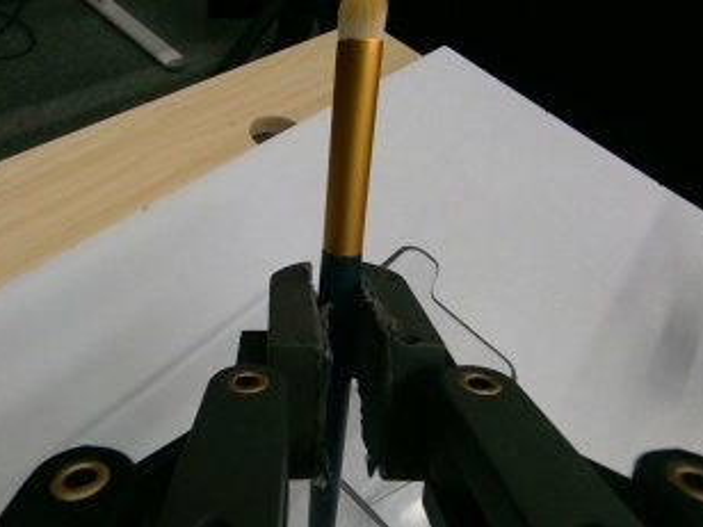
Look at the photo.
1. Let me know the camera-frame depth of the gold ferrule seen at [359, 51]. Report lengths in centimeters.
Close to 8.5 cm.
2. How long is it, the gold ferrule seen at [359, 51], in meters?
Roughly 0.038 m.
